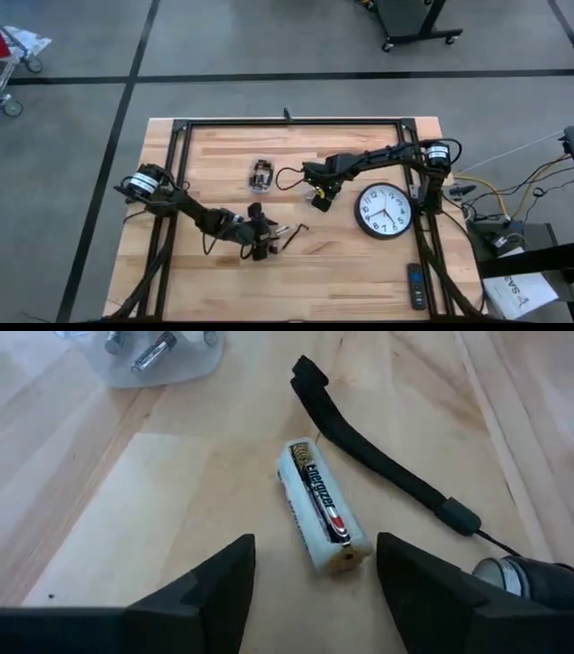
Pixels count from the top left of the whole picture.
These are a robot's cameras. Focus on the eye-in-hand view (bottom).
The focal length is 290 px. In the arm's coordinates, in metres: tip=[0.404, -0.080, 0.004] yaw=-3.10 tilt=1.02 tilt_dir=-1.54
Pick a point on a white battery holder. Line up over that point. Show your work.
White battery holder: pixel (322, 507)
Spot straight below the gripper: (316, 547)
Gap right in the picture ≈ 0.001 m
Gap up in the picture ≈ 0.010 m
Picture right, in the arm's axes = (cos(yaw), sin(yaw)) = (cos(-3.10), sin(-3.10)) = (-0.999, -0.042)
Picture up, in the arm's axes = (-sin(yaw), cos(yaw)) = (0.042, -0.999)
Move = gap right × picture right + gap up × picture up = 0.001 × (-0.999, -0.042) + 0.010 × (0.042, -0.999) = (-0.001, -0.010) m
Target = tip + move = (0.404, -0.080) + (-0.001, -0.010) = (0.403, -0.090) m
Length of the move = √((-0.001)² + (-0.010)²) = 0.010 m
Lined up to begin with (within 0.02 m)? 0.010 < 0.02, so yes
